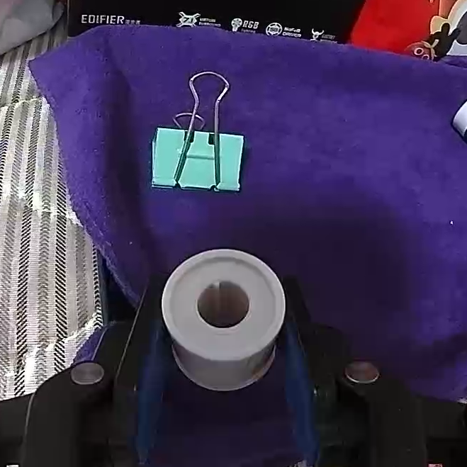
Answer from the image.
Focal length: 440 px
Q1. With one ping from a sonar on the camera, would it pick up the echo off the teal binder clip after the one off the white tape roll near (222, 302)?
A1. Yes.

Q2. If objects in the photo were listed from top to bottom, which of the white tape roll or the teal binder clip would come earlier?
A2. The teal binder clip.

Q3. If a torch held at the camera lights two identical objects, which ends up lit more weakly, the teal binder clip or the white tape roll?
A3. The teal binder clip.

